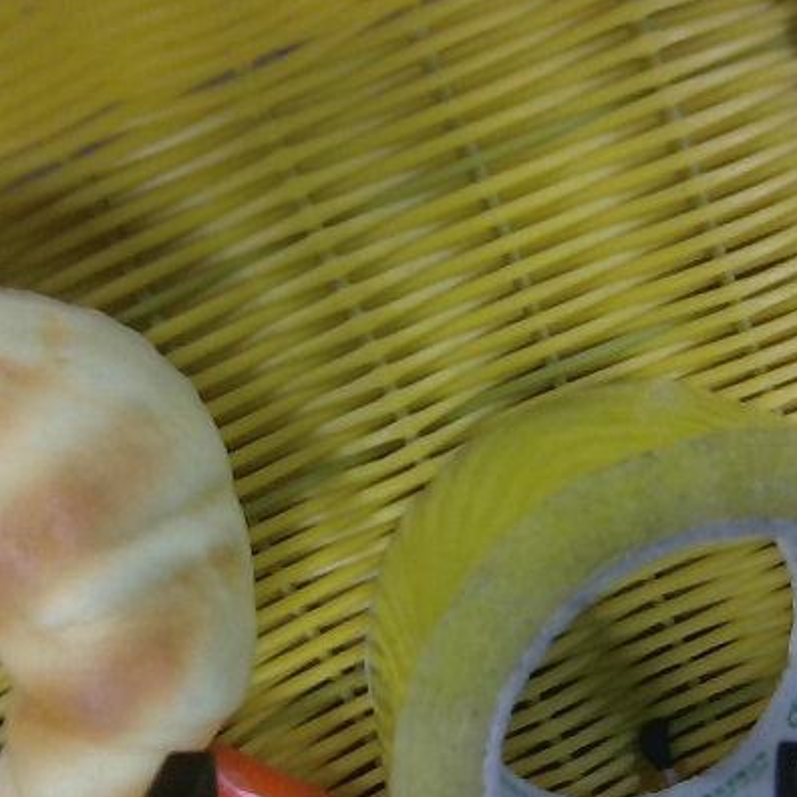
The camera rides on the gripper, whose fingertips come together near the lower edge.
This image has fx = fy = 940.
[request] Do we move right or left to line up with the tape?
(a) left
(b) right
[reply] b
[request] in gripper-cam coordinates, is the tape an up move or a down move?
(a) down
(b) up
[reply] b
